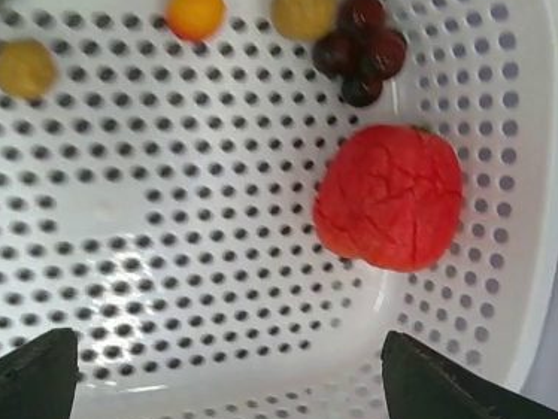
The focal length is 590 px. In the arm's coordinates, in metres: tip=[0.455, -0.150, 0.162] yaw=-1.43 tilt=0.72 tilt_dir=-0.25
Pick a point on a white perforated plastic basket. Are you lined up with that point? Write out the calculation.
White perforated plastic basket: pixel (132, 209)
Going straight down, the gripper lands at: (140, 249)
Gap right in the image ≈ -0.003 m
Gap up in the image ≈ 0.020 m
Image right, in the arm's axes = (cos(yaw), sin(yaw)) = (cos(-1.43), sin(-1.43)) = (0.140, -0.990)
Image up, in the arm's axes = (-sin(yaw), cos(yaw)) = (0.990, 0.140)
Move = gap right × image right + gap up × image up = -0.003 × (0.140, -0.990) + 0.020 × (0.990, 0.140) = (0.019, 0.006) m
New position = tip + move = (0.455, -0.150) + (0.019, 0.006) = (0.474, -0.144) m
Length of the move = √(0.019² + 0.006²) = 0.01992 m
Lined up (within 0.02 m)? 0.01992 < 0.02, so yes
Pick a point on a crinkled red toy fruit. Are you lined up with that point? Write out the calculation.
Crinkled red toy fruit: pixel (390, 194)
Going straight down, the gripper lands at: (140, 249)
Gap right in the image ≈ 0.095 m
Gap up in the image ≈ 0.030 m
Image right, in the arm's axes = (cos(yaw), sin(yaw)) = (cos(-1.43), sin(-1.43)) = (0.140, -0.990)
Image up, in the arm's axes = (-sin(yaw), cos(yaw)) = (0.990, 0.140)
Move = gap right × image right + gap up × image up = 0.095 × (0.140, -0.990) + 0.030 × (0.990, 0.140) = (0.043, -0.090) m
New position = tip + move = (0.455, -0.150) + (0.043, -0.090) = (0.498, -0.240) m
Length of the move = √(0.043² + (-0.090)²) = 0.100 m
Lined up (within 0.02 m)? 0.100 ≥ 0.02, so no
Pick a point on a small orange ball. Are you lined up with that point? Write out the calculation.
Small orange ball: pixel (197, 8)
Going straight down, the gripper lands at: (140, 249)
Gap right in the image ≈ 0.022 m
Gap up in the image ≈ 0.104 m
Image right, in the arm's axes = (cos(yaw), sin(yaw)) = (cos(-1.43), sin(-1.43)) = (0.140, -0.990)
Image up, in the arm's axes = (-sin(yaw), cos(yaw)) = (0.990, 0.140)
Move = gap right × image right + gap up × image up = 0.022 × (0.140, -0.990) + 0.104 × (0.990, 0.140) = (0.106, -0.007) m
New position = tip + move = (0.455, -0.150) + (0.106, -0.007) = (0.561, -0.157) m
Length of the move = √(0.106² + (-0.007)²) = 0.106 m
Lined up (within 0.02 m)? 0.106 ≥ 0.02, so no
